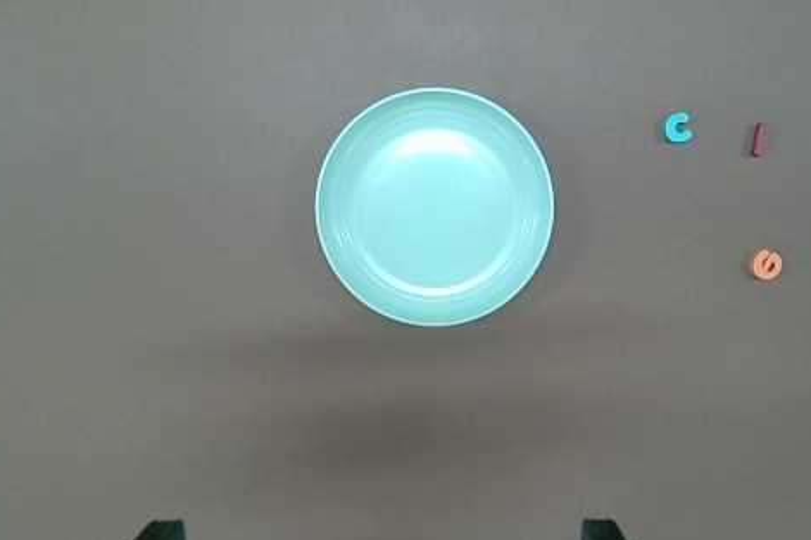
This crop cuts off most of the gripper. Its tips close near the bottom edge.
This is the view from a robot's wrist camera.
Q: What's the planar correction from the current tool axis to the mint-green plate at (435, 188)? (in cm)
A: The gripper should go 1.6 cm to the right and 10.5 cm up.
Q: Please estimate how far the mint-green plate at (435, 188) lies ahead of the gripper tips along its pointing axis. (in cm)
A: About 41.6 cm.
